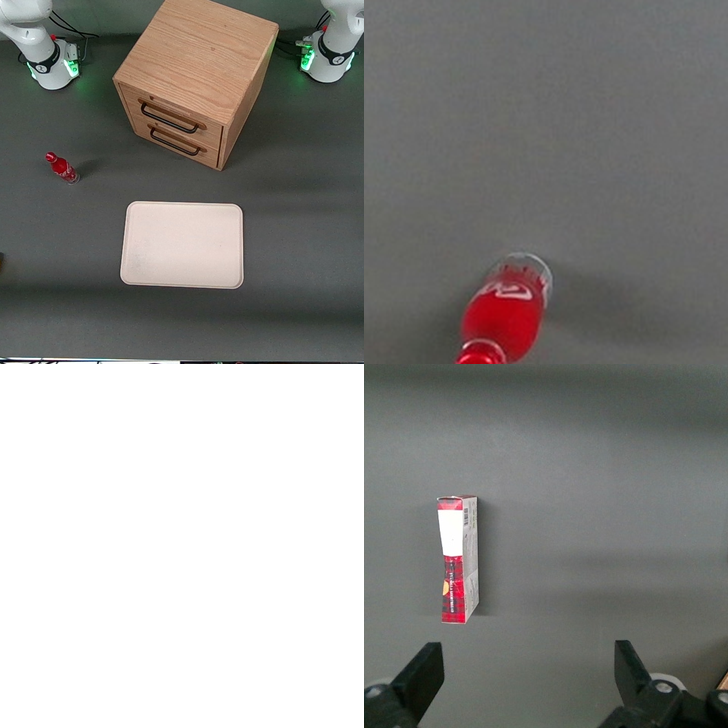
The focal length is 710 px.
Input: Say whether point (608, 68) sits closer to the lens than the red soda bottle located at (503, 324) does. (Y/N)
Output: N
Input: Can you estimate how far point (404, 154) is from the red soda bottle located at (503, 324) in cm? Leave out the unit.
Output: 19.6
Input: Find the depth of point (515, 66). I need it in cm. Leave out the unit.
Output: 56.8
Input: I want the one farther from the camera, point (507, 298) or point (662, 288).
Output: point (662, 288)
Input: Tell me if point (404, 154) is beyond 32 cm from the camera. (Y/N)
Output: Y
Input: Depth estimate for point (662, 152), please. I need it in cm. Leave out the unit.
Output: 56.7
Input: I'd like to know the distance between point (507, 298) and point (662, 288). I need it in cm. Leave out the unit.
Output: 16.0
Input: What's the distance from my viewpoint to point (681, 132) in cm? Leave out the unit.
Output: 56.3
